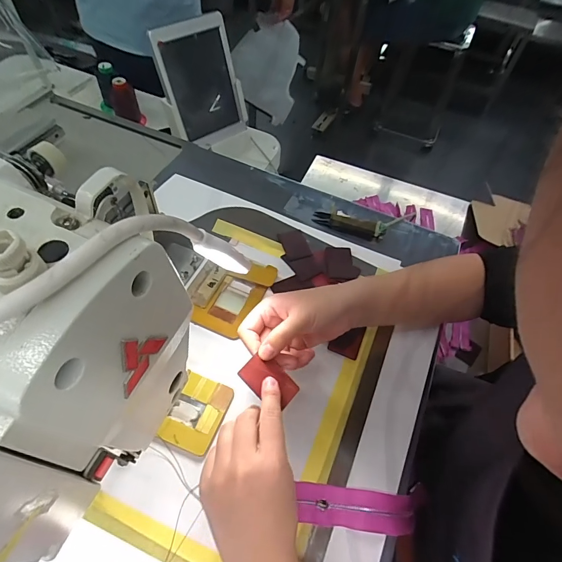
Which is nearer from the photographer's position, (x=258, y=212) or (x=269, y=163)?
(x=258, y=212)

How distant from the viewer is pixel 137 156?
62.8cm

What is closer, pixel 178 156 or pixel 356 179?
pixel 178 156

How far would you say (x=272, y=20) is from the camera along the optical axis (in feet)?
3.564

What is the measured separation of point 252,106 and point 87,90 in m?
0.567

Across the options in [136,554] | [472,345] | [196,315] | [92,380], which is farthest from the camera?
[472,345]

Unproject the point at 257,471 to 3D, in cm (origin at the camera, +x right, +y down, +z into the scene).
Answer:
(-1.6, 12.9, 25.2)

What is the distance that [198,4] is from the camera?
3.834 ft

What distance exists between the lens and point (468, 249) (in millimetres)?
876

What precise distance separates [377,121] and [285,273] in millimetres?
1728

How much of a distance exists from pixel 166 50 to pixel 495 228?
34.72 inches

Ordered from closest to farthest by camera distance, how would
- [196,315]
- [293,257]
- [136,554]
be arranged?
[136,554] < [196,315] < [293,257]

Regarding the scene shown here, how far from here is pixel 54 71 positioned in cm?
90.3

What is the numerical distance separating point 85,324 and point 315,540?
29.4cm

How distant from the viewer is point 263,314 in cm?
35.9

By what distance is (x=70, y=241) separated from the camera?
0.169m

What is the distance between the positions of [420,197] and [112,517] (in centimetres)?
96.9

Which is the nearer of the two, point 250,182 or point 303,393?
point 303,393

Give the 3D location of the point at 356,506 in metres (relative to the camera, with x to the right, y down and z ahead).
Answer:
(0.069, 0.205, 0.339)

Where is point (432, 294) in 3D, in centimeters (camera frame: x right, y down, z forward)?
(16.3, 1.4, 40.1)

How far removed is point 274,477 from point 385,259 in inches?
13.47

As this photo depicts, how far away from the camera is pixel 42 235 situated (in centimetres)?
17.0

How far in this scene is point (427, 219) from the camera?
3.032ft
